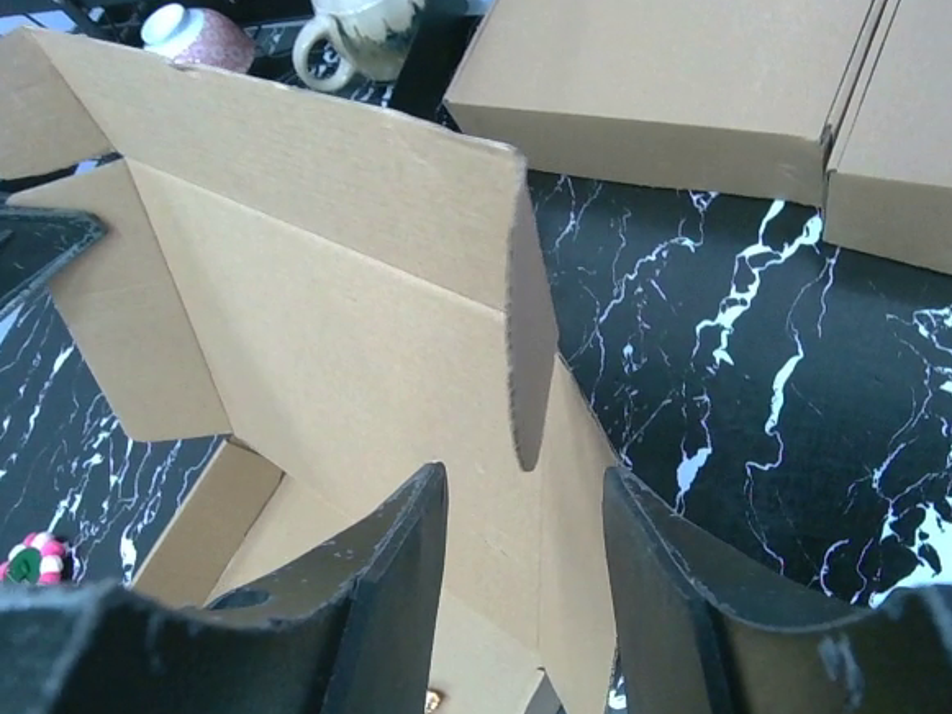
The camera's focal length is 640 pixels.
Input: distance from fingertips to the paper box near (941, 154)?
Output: approx 11.3 in
